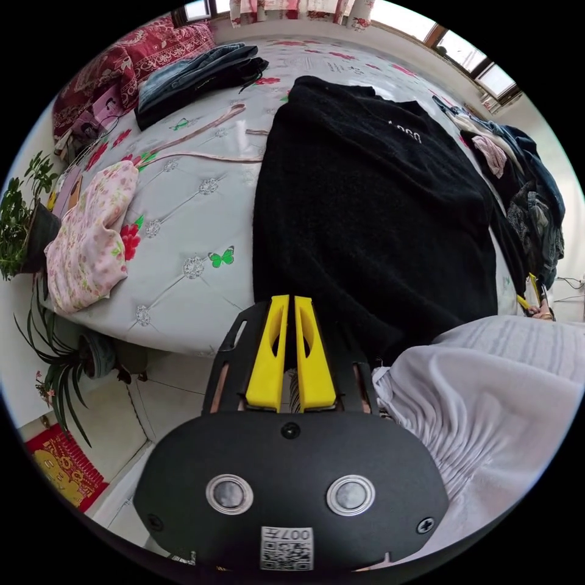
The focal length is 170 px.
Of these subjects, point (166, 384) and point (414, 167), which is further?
point (166, 384)

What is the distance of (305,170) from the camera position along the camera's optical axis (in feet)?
0.99

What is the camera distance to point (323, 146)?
299 millimetres

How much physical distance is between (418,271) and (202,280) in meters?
0.44

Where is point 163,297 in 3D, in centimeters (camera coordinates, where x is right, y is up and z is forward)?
(-26.7, 0.1, 28.6)

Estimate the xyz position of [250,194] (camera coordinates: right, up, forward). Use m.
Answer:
(-0.093, 0.213, 0.312)

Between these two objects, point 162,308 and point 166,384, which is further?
point 166,384

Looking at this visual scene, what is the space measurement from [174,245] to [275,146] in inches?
12.21

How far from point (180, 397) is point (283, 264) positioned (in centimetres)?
171.0

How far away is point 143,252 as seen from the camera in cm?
29.0

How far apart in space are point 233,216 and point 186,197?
13.7cm

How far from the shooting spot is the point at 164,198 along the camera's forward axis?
0.30 meters

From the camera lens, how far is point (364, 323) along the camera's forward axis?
26.7 cm

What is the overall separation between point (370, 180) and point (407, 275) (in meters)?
0.22

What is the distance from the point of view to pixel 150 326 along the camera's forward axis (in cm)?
28.5

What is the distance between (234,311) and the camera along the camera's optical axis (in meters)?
0.30

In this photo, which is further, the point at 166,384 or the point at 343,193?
the point at 166,384

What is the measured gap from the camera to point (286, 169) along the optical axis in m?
0.30

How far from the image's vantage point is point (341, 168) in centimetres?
30.3

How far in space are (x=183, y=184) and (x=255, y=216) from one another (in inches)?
8.59

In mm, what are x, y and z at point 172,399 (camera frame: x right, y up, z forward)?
(-1174, -972, 1208)
